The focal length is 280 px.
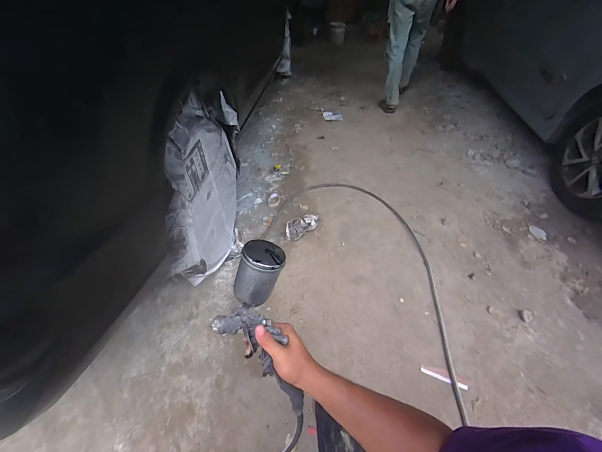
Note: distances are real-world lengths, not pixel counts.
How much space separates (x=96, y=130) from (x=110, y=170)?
0.259ft

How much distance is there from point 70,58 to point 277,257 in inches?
19.35

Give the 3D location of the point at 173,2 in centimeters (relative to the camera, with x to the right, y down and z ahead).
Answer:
(-36.9, -64.7, 81.0)

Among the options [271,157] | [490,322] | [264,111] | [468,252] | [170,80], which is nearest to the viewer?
[170,80]

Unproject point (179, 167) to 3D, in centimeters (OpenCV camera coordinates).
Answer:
(-36.3, -17.4, 83.9)

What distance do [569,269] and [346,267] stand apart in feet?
3.023

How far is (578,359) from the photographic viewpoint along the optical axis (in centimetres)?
92.4

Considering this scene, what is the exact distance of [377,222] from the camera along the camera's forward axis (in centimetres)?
140.2

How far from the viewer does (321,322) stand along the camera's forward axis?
40.83 inches

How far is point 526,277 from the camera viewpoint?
3.779 feet

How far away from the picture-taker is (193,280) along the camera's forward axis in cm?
104.5

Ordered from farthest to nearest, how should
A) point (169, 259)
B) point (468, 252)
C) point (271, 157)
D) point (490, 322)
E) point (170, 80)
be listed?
point (271, 157)
point (468, 252)
point (490, 322)
point (169, 259)
point (170, 80)

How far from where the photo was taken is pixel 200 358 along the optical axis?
95.2 centimetres

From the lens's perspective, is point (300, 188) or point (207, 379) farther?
point (300, 188)

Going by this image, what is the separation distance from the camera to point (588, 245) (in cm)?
122.5

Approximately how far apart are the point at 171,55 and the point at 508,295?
1.437 m

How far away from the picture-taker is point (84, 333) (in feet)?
1.809

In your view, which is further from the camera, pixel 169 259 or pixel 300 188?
pixel 300 188

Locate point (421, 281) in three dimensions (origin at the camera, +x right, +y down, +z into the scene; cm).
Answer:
(48.6, 22.4, 112.5)

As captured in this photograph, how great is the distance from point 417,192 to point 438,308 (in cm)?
80.5

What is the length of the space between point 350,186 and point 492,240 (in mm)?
766

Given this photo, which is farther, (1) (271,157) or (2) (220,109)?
(1) (271,157)

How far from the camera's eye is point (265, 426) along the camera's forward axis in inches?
32.26
